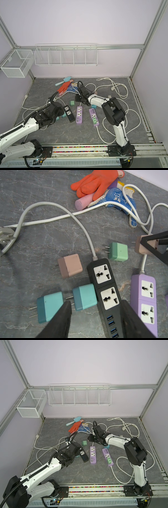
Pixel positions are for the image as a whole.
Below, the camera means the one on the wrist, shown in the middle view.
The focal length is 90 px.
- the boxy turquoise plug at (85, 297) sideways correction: 0.7 inches to the left
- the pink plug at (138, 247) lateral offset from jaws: 4.6 inches to the right
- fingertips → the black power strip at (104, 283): 4.6 inches
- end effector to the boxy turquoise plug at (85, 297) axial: 2.9 inches
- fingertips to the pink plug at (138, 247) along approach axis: 6.3 inches
